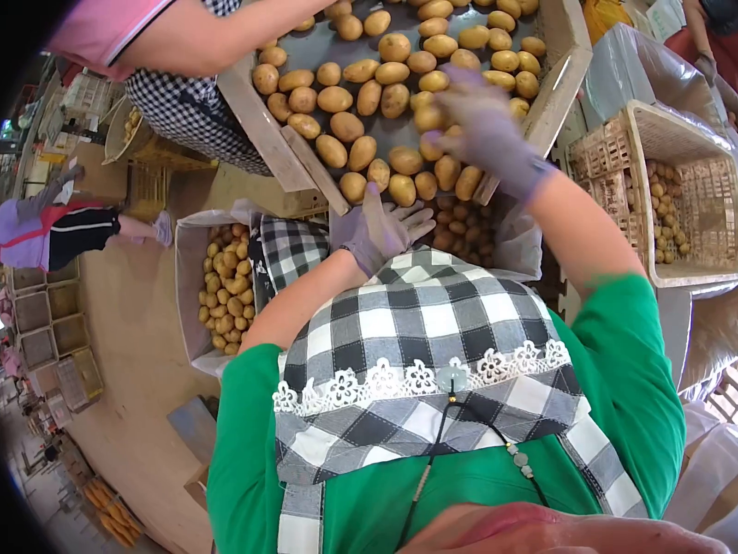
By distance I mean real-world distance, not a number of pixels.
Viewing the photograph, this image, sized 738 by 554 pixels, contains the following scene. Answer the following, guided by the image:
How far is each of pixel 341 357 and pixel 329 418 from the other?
1.94 inches

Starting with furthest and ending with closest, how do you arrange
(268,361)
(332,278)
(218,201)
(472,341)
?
(218,201)
(332,278)
(268,361)
(472,341)

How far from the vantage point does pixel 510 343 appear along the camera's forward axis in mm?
196

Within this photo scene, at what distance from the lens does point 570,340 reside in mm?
198

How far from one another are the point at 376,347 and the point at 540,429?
0.436 ft

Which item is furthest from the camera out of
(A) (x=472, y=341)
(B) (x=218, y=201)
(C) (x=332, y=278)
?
(B) (x=218, y=201)

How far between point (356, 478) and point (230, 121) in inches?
20.45

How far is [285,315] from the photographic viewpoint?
12.02 inches

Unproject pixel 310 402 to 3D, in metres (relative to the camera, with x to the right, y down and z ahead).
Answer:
(-0.042, 0.084, 0.178)

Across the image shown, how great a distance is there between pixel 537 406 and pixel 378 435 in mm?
110

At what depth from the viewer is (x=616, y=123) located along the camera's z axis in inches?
12.89

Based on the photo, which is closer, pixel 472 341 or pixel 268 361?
pixel 472 341

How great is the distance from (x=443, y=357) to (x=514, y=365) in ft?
0.183

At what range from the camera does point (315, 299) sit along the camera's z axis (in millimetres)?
327

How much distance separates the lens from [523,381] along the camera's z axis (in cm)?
16.9

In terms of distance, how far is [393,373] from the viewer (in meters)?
0.185

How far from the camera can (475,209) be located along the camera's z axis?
81.9 centimetres

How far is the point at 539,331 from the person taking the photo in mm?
196

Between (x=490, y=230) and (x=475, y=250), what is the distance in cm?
7.8

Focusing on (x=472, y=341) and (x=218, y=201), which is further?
(x=218, y=201)

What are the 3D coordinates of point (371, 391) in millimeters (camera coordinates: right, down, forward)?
(1, 75, 176)

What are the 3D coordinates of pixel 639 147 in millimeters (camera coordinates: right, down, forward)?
(450, -236, 276)

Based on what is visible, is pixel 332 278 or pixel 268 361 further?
pixel 332 278
